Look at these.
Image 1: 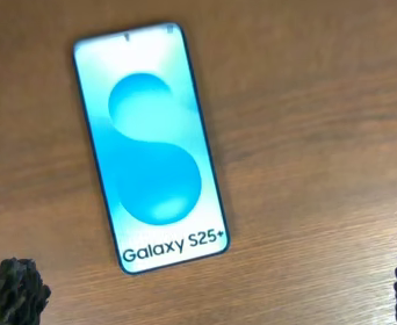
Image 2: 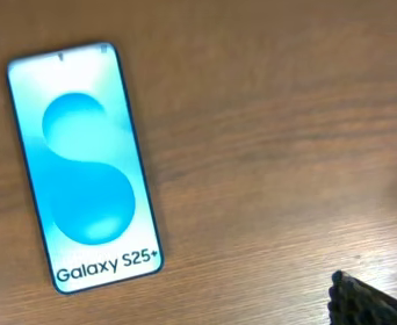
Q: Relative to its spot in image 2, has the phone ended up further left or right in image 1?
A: Right.
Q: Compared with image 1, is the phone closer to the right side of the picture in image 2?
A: No.
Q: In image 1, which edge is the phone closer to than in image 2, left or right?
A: Right.
